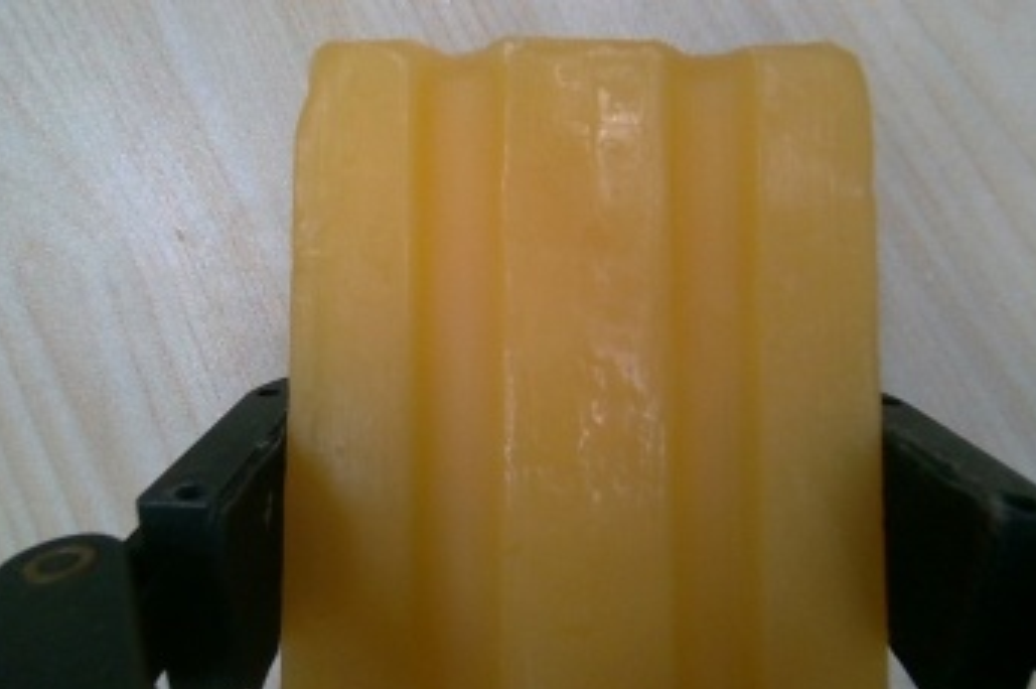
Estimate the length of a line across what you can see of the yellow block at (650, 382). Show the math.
Physical size ≈ 6.7 cm
Edge pixels: (291, 382), (877, 382)
Size in the image = 877 - 291 = 586 px
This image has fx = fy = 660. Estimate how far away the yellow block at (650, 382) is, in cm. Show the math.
Depth = focal length * physical size / size in the image = 660 * 6.7 / 586 = 7.5 cm
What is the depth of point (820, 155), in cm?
7.5
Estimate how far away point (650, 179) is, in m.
0.075
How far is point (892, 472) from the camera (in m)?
0.075
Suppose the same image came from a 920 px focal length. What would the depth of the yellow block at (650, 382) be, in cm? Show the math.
Depth = focal length * physical size / size in the image = 920 * 6.7 / 586 = 10.5 cm
